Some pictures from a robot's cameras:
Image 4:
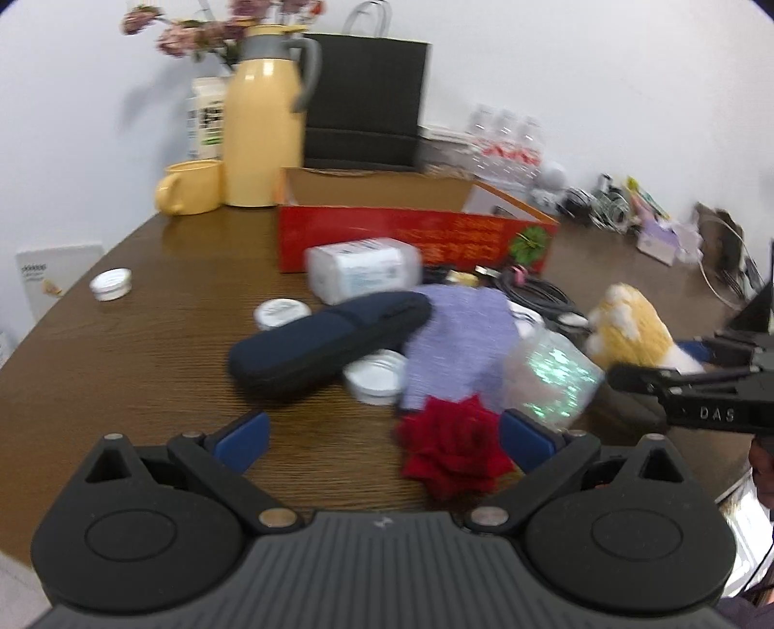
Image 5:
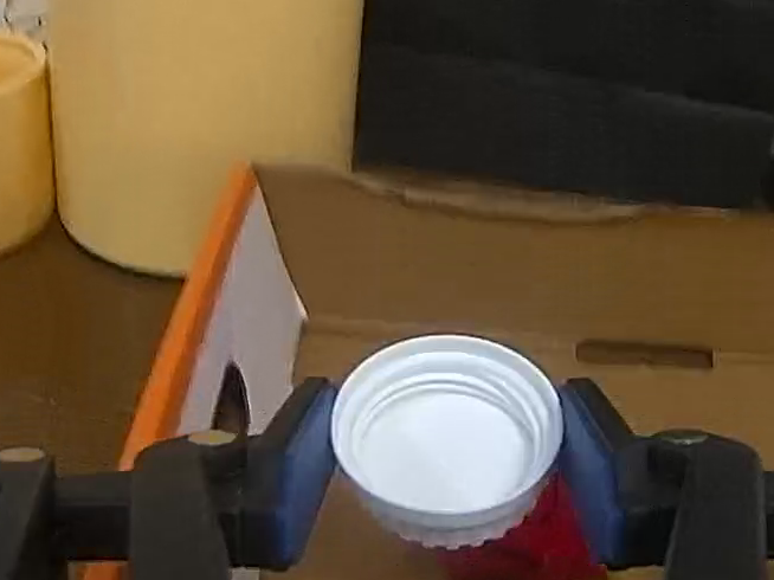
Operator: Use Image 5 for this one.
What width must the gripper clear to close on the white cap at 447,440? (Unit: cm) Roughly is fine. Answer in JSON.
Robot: {"result_cm": 4}
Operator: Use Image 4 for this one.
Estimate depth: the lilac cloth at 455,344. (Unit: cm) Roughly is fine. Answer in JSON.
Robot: {"result_cm": 26}
